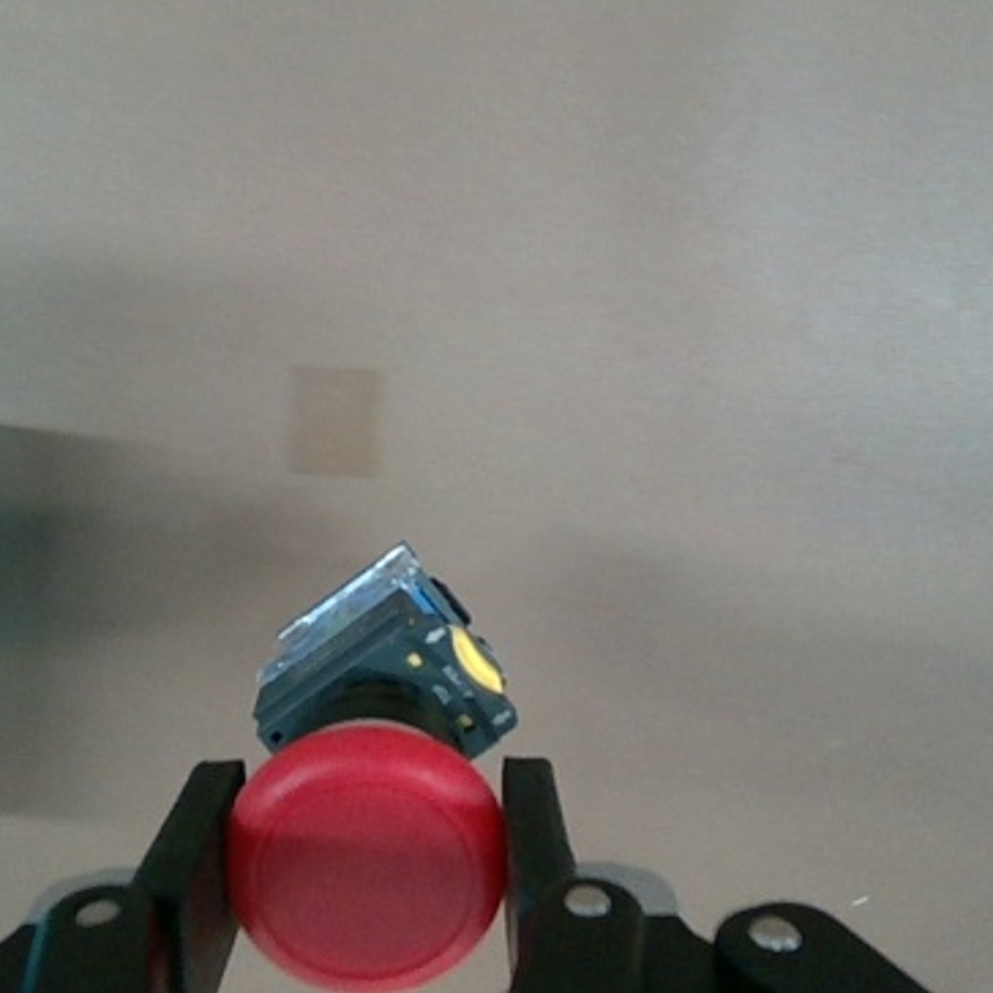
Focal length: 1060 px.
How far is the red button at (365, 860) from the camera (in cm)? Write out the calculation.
True size ≈ 3.8 cm
Edge pixels: (365, 724), (365, 991)
Apparent size = 991 − 724 = 267 px
Depth = focal length × true size / apparent size = 1060 × 3.8 / 267 = 15.1 cm
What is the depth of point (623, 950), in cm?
10.8
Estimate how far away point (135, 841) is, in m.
0.31
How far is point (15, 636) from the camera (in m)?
0.30
